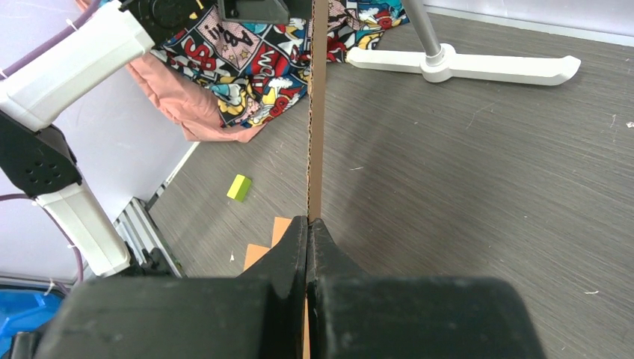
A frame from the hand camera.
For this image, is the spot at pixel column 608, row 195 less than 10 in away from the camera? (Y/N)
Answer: N.
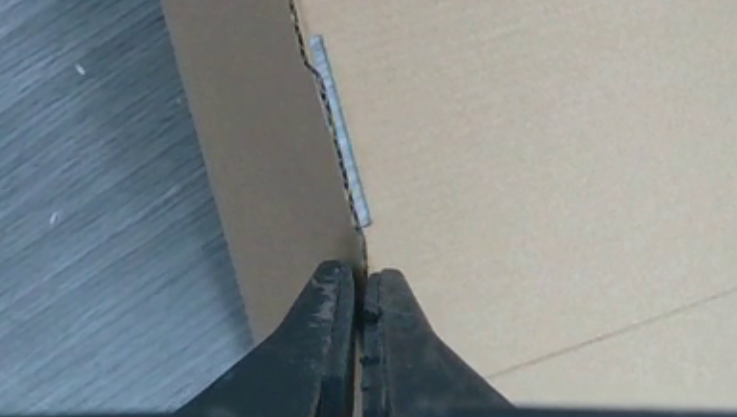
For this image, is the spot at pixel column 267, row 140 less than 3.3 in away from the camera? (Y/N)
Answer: N.
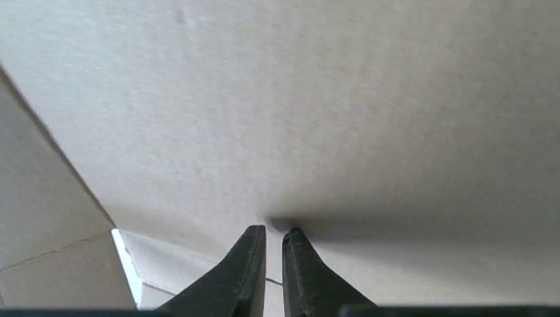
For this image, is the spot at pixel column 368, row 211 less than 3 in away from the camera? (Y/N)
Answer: N.
